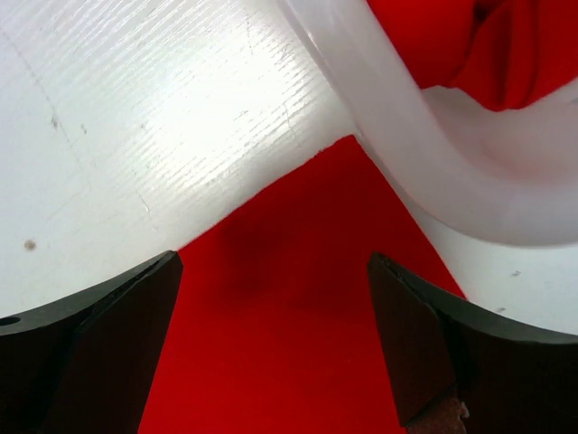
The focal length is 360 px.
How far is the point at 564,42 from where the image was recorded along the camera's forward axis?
9.3 centimetres

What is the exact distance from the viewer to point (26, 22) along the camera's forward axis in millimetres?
166

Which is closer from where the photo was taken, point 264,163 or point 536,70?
point 536,70

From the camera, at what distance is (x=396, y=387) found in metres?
0.114

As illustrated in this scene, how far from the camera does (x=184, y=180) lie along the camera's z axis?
18.3cm

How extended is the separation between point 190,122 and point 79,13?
70 mm

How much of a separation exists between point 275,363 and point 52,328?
15.9 cm

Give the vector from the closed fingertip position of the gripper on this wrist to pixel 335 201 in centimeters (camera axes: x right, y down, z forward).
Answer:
(3.0, -2.7, 3.1)

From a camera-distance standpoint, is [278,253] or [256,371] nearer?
[278,253]

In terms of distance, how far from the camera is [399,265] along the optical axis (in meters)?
0.127

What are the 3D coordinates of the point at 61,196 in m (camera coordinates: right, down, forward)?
(-0.124, -0.014, 0.190)

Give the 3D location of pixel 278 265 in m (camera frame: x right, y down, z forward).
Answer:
(-0.006, 0.023, 0.192)

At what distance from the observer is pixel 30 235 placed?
198mm

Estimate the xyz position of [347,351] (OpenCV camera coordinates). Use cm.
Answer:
(3.4, 7.5, 20.5)

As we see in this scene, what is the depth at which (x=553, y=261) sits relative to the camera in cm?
18.3

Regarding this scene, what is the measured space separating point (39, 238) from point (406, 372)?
0.668 feet

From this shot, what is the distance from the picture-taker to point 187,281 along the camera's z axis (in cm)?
19.9

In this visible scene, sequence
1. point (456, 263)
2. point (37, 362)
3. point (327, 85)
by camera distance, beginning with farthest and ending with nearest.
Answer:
point (456, 263) → point (327, 85) → point (37, 362)

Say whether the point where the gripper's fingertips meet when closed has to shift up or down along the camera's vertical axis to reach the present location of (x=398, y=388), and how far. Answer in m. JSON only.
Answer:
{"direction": "down", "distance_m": 0.036}

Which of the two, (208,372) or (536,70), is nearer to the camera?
(536,70)

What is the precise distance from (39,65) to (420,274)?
22.0cm

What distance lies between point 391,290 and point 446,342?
0.138ft

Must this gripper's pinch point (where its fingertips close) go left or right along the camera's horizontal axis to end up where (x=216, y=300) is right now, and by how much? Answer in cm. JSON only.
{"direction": "left", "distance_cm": 3.5}

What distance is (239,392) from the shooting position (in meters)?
0.219

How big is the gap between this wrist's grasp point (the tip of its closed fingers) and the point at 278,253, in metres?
0.041

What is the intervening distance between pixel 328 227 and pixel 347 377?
0.310 ft

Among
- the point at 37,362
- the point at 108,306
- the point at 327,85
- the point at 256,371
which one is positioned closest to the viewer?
the point at 37,362
